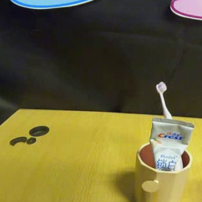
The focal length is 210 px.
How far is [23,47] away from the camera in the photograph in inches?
20.37

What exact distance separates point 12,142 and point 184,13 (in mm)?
521

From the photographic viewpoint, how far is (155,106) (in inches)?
22.19

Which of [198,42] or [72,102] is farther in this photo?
[72,102]

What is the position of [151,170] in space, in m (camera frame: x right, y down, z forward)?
(0.059, 0.094, 0.228)

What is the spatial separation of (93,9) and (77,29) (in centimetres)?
6.5

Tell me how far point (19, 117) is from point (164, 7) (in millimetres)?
518

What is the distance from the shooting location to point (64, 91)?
0.59 meters

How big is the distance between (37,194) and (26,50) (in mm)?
400

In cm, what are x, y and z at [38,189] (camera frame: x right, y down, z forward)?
(-11.8, 16.2, 31.8)

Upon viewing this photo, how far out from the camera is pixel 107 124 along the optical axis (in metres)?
0.55

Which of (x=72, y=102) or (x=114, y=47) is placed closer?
(x=114, y=47)

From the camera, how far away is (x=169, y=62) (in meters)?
0.48

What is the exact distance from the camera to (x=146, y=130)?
1.674 feet

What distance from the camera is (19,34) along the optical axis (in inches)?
19.43

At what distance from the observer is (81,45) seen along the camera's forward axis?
49.8 cm

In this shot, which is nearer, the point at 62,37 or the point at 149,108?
the point at 62,37
